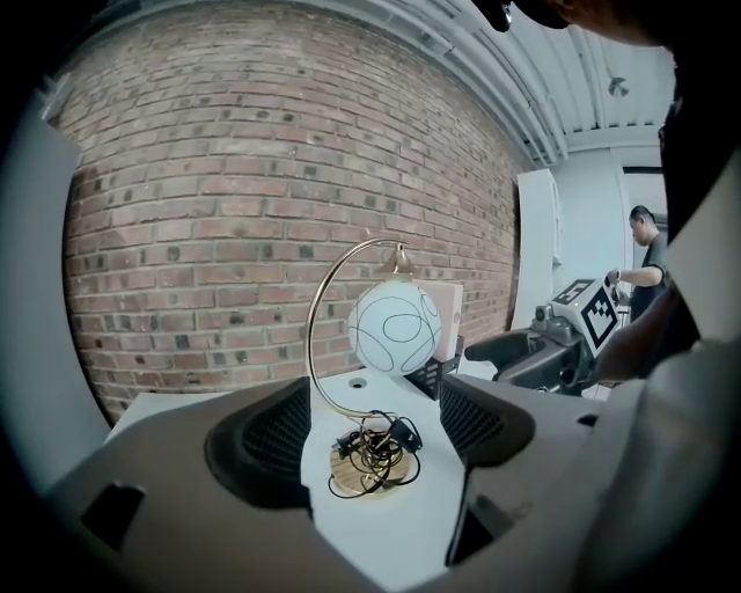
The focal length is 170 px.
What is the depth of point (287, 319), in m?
0.464
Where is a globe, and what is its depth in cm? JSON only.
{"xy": [394, 328], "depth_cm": 18.9}
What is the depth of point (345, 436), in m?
0.324
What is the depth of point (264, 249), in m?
0.407
